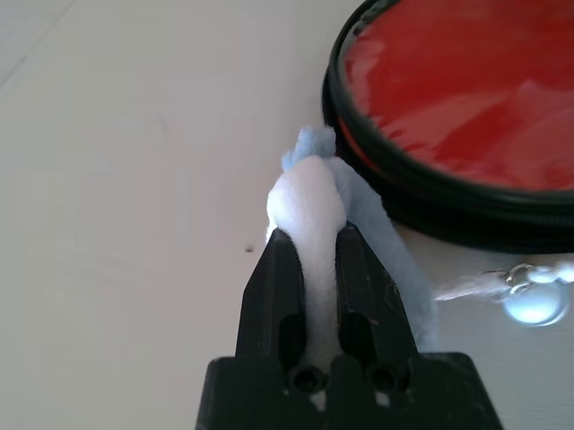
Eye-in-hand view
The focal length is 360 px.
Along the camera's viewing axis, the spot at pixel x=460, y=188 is 145 millimeters out.
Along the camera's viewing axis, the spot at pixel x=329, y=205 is 116 millimeters out.
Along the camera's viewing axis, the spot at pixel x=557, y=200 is 133 millimeters out.
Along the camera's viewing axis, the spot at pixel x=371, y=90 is 188 millimeters out.
